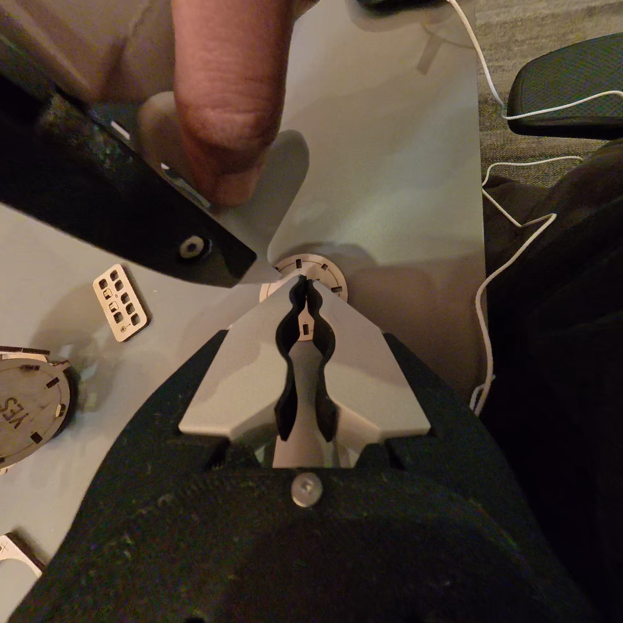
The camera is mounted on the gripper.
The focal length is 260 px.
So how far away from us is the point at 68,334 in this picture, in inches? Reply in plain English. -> The point at 68,334 has a depth from the camera of 7.2in.
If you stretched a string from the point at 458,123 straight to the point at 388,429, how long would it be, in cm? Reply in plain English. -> A string stretched from the point at 458,123 to the point at 388,429 would measure 19.0cm.
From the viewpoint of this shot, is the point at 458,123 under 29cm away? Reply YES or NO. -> YES.
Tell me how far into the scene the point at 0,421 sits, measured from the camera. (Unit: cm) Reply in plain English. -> In camera coordinates, the point at 0,421 has a depth of 12.7cm.
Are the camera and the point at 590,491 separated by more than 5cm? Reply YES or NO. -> YES.
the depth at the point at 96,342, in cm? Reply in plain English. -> The distance from the camera to the point at 96,342 is 17.6cm.
